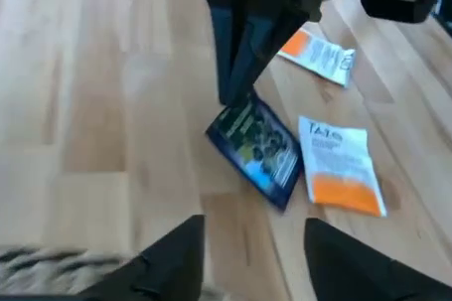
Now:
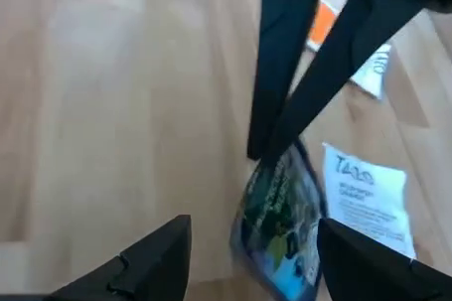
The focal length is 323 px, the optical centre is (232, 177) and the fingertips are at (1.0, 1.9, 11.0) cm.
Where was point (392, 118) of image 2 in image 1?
[360, 98]
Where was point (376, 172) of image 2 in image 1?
[343, 132]
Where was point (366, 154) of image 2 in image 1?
[335, 121]
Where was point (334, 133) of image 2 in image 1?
[308, 110]
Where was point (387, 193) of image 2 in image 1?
[353, 144]
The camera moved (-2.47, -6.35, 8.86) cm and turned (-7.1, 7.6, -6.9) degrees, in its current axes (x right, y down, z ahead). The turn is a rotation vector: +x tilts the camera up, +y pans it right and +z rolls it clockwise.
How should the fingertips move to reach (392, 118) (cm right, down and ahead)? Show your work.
Match in image 1: (360, 98)
Lens distortion: small
With the camera's turn undone = (360, 98) rotated by (7.1, -7.6, 6.9) degrees = (327, 72)
Disparity in x = 327 - 392 = -65 px
Pixels from centre = 327 - 232 = 95 px
Depth = (focal length * move right - pixels from centre * move ahead) / disparity = (323 * (-2.47) - 95 * 8.86) / (-65) = (-797.81 - 841.7) / (-65) = -1639.51 / (-65) = 25.2 cm
Right of the camera = (x - centre x) * depth / focal length = (392 - 232) * 25.2 / 323 = 12.5 cm
Down from the camera = (y - centre y) * depth / focal length = (118 - 177) * 25.2 / 323 = -4.6 cm
Offset = (right, down, depth) - fingertips = (12.5, -4.6, 25.2) - (1.0, 1.9, 11.0) = (11.5, -6.5, 14.2) cm
Would closing now pinch that exact spot? no
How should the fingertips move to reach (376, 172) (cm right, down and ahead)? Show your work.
Match in image 1: (343, 132)
Lens distortion: small
With the camera's turn undone = (343, 132) rotated by (7.1, -7.6, 6.9) degrees = (306, 104)
Disparity in x = 306 - 376 = -70 px
Pixels from centre = 306 - 232 = 74 px
Depth = (focal length * move right - pixels from centre * move ahead) / disparity = (323 * (-2.47) - 74 * 8.86) / (-70) = (-797.81 - 655.64) / (-70) = -1453.45 / (-70) = 20.8 cm
Right of the camera = (x - centre x) * depth / focal length = (376 - 232) * 20.8 / 323 = 9.3 cm
Down from the camera = (y - centre y) * depth / focal length = (172 - 177) * 20.8 / 323 = -0.3 cm
Offset = (right, down, depth) - fingertips = (9.3, -0.3, 20.8) - (1.0, 1.9, 11.0) = (8.3, -2.2, 9.8) cm
Would closing now pinch that exact spot? no
